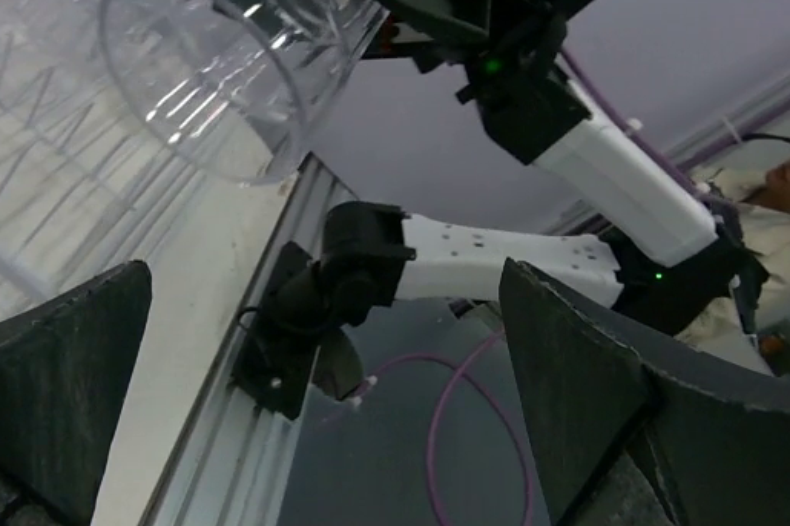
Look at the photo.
From the end effector fingertips to the dish rack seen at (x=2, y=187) it is 37.1 centimetres.
